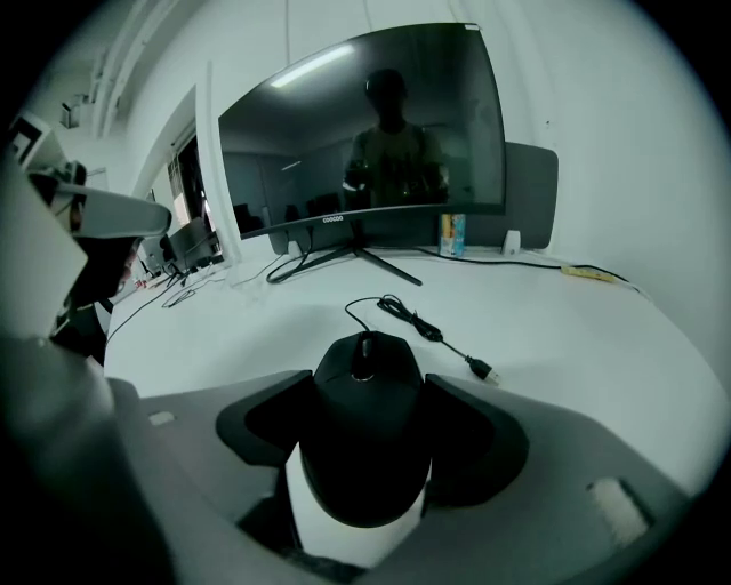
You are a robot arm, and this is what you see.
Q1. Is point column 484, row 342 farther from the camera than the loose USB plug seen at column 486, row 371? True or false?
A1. True

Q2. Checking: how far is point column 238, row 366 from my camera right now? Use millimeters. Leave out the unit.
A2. 167

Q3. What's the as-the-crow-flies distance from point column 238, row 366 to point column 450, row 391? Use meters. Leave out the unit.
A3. 0.221

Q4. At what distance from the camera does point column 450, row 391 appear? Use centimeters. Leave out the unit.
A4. 7.4

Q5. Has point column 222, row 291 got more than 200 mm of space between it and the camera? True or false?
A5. True

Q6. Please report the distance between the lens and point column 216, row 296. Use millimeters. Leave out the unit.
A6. 358

